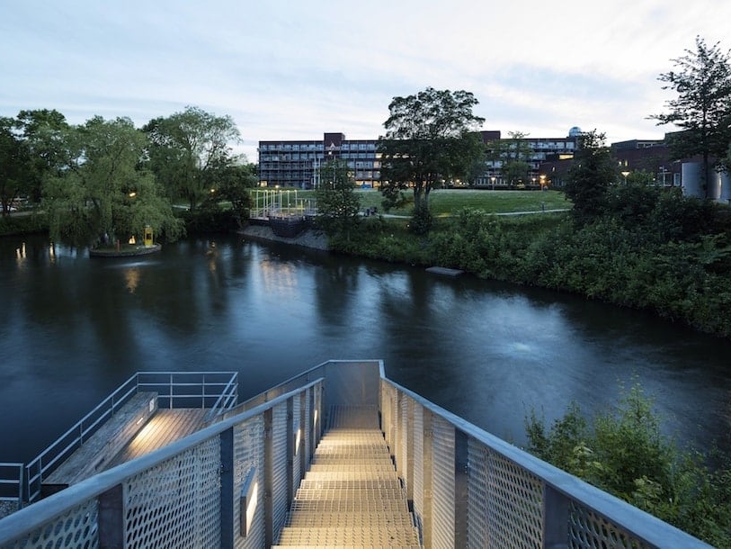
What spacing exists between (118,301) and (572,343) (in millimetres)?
19854

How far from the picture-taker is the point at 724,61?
87.5ft

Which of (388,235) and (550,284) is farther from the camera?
(388,235)

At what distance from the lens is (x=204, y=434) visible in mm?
2317

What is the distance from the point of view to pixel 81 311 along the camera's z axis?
888 inches

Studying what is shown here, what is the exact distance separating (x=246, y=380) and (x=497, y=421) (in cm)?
705

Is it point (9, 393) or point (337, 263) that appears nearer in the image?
point (9, 393)

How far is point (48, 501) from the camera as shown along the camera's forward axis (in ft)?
4.19

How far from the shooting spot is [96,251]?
127 ft

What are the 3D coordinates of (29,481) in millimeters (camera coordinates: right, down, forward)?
(-4994, 3064, 7781)

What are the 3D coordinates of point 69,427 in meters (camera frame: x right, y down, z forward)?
(-6.72, 3.46, 11.92)

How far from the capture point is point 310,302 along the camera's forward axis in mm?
25724

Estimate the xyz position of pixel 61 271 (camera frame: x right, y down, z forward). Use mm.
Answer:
(-18584, -193, 32059)

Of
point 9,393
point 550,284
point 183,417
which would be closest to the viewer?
point 183,417

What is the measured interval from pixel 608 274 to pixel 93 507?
27.8 meters

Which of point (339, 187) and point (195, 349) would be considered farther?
point (339, 187)

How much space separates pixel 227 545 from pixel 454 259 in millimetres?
33115

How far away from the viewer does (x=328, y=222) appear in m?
44.8

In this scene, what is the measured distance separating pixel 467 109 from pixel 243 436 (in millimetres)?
42300

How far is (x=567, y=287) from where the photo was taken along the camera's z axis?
28113 mm

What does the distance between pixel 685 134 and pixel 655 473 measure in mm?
26047

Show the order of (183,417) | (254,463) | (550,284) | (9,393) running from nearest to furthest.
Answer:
(254,463) → (183,417) → (9,393) → (550,284)

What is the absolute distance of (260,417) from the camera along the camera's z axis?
11.9 feet
